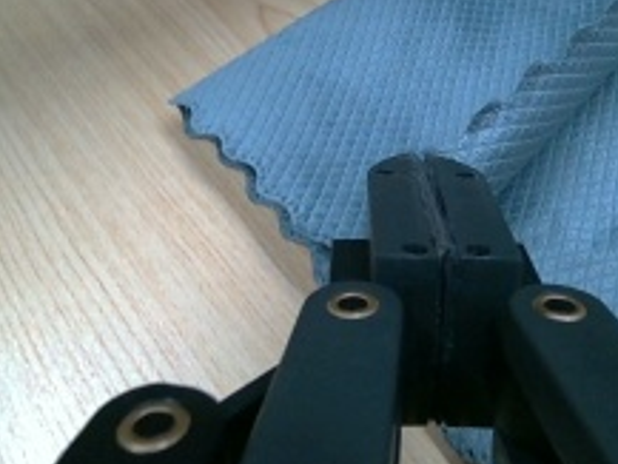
the point at (528, 234) depth value:
120 mm
the point at (232, 345) depth value:
128 mm
the point at (72, 257) depth value:
145 mm
the point at (49, 425) depth value:
124 mm
the point at (317, 260) depth value:
122 mm
the point at (237, 425) depth value:
65 mm
the point at (328, 194) z-depth:
121 mm
the point at (237, 425)–the point at (528, 234) distance:
77 mm
